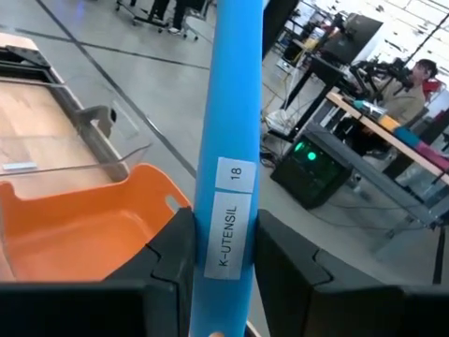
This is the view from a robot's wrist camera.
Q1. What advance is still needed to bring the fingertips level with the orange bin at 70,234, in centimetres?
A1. 20.6 centimetres.

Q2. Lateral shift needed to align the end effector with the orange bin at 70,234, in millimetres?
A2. Something like 154 millimetres left.

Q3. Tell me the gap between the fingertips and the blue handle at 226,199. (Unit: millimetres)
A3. 17 millimetres.

